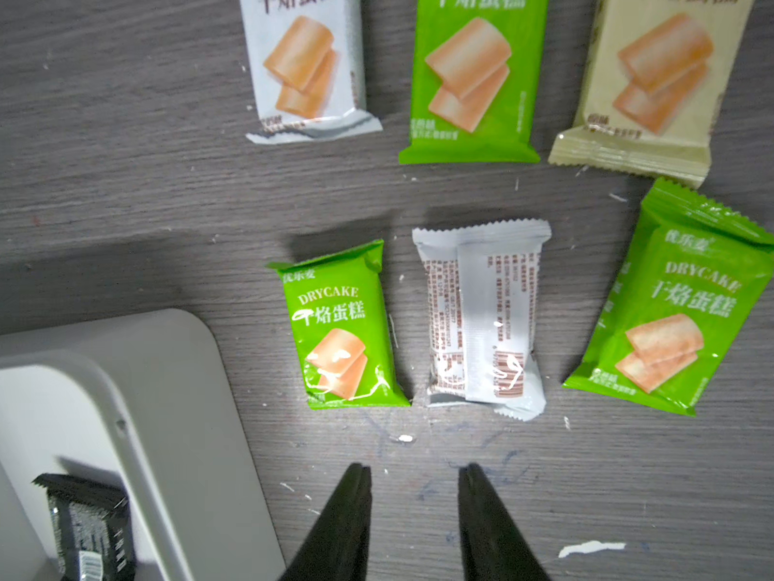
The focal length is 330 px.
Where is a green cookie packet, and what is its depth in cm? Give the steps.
Position in the image: (477, 39)
Endpoints: (413, 78), (537, 85)
Span in pixels = √((537 - 413)² + (85 - 78)²) = 124 px
Real span ≈ 4.4 cm
Depth = focal length · real span / span in pixels = 330 · 4.4 / 124 = 11.7 cm
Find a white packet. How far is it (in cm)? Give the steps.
Position in the image: (303, 37)
Endpoints: (250, 72), (363, 67)
Span in pixels = √((363 - 250)² + (72 - 67)²) = 113 px
Real span ≈ 4.4 cm
Depth = focal length · real span / span in pixels = 330 · 4.4 / 113 = 12.8 cm
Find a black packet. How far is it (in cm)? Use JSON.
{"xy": [90, 515], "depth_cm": 20.1}
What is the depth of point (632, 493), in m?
0.162
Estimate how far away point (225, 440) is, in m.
0.172
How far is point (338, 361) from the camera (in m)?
0.150
